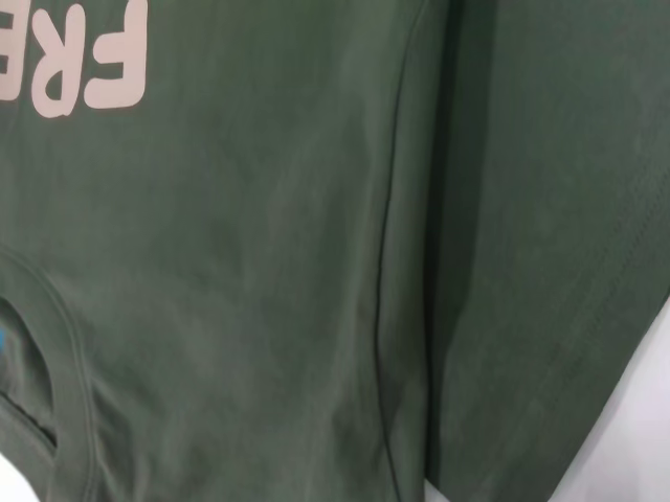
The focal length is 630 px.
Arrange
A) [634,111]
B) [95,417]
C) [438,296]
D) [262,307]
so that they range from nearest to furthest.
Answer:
[634,111] → [438,296] → [262,307] → [95,417]

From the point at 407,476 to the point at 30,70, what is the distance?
0.25m

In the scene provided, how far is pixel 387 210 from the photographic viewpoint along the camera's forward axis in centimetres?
21.4

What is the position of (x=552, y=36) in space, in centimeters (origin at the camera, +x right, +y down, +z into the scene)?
(6.5, -6.7, 19.8)

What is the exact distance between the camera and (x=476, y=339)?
0.21 meters

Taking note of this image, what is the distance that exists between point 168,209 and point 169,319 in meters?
0.05

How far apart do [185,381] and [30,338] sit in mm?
94

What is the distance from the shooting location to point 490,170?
0.21 m

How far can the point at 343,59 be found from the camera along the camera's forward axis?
0.747 ft

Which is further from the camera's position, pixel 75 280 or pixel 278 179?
pixel 75 280

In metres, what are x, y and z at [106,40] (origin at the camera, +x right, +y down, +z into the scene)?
(-0.104, -0.095, 0.284)

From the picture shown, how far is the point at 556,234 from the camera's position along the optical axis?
0.20m

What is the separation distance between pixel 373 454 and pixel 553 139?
11.9 cm

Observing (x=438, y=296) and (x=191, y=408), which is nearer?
(x=438, y=296)

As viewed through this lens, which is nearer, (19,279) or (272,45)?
(272,45)

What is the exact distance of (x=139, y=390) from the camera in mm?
274

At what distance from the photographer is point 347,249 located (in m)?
0.23

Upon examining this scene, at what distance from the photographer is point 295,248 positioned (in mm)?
237

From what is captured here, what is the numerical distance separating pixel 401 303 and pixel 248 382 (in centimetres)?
7.5

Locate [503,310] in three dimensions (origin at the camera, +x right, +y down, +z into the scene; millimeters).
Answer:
(52, 18, 204)

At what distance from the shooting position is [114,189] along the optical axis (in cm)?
28.1

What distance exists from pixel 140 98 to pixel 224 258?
0.08 meters

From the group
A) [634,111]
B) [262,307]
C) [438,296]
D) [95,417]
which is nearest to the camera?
[634,111]
